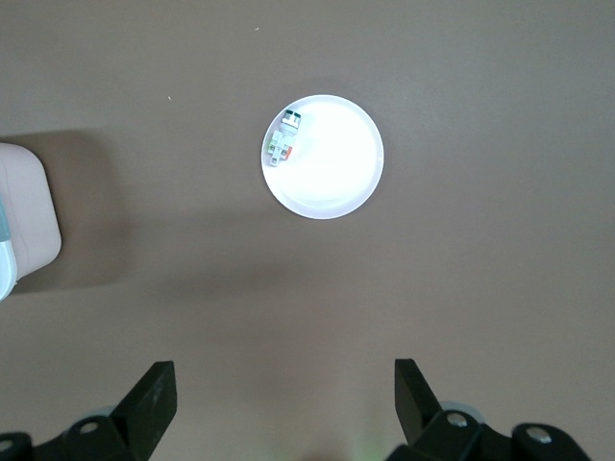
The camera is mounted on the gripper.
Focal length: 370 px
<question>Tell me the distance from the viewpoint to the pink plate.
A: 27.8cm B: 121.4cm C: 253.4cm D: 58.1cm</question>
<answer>D</answer>
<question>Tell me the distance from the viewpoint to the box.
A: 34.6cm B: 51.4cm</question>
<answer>B</answer>
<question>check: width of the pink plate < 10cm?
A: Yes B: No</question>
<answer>B</answer>
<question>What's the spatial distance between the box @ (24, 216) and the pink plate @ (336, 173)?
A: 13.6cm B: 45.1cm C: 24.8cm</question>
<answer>B</answer>
